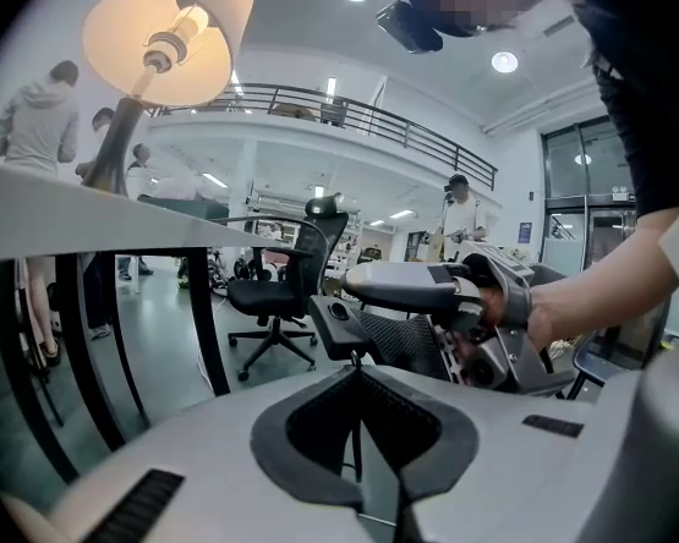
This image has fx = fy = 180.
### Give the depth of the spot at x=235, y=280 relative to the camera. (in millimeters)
I'd say 1196 millimeters.

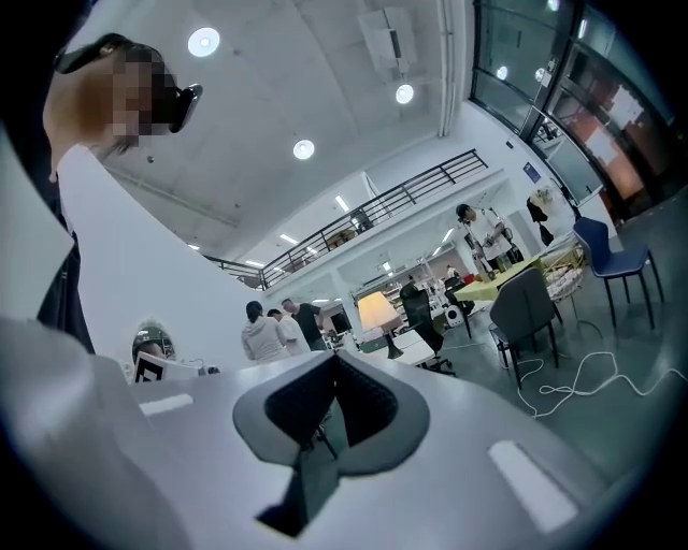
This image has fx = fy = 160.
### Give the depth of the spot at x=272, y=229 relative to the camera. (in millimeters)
I'd say 5269 millimeters.

